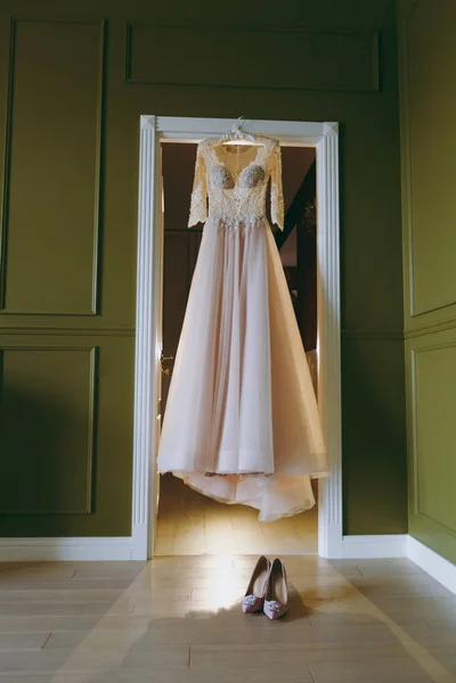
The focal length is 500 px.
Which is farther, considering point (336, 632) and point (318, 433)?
point (318, 433)

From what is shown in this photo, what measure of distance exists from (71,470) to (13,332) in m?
0.70

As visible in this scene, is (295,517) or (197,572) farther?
(295,517)

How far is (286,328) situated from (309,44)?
1.49 m

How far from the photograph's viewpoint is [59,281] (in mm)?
2393

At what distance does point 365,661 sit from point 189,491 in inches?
102

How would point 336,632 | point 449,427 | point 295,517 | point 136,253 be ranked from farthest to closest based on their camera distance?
point 295,517, point 136,253, point 449,427, point 336,632

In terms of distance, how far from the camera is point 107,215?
95.8 inches

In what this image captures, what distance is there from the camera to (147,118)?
2449 mm

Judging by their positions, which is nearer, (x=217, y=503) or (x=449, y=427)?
(x=449, y=427)

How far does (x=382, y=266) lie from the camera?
249 centimetres

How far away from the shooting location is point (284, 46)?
2.54 m

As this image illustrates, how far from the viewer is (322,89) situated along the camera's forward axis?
2529 mm

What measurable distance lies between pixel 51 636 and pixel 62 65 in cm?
246

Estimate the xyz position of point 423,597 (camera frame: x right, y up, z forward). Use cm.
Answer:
(74, -97, 191)

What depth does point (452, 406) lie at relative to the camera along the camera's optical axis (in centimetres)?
204

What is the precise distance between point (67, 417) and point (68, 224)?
92 centimetres

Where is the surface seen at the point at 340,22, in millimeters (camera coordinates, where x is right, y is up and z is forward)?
(568, 1617, 2549)

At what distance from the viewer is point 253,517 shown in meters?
3.09

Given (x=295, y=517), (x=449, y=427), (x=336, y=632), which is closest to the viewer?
(x=336, y=632)

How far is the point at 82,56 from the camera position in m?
2.47

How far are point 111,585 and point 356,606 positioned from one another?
94 centimetres

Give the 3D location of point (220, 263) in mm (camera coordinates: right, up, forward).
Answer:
(-33, 350, 2262)
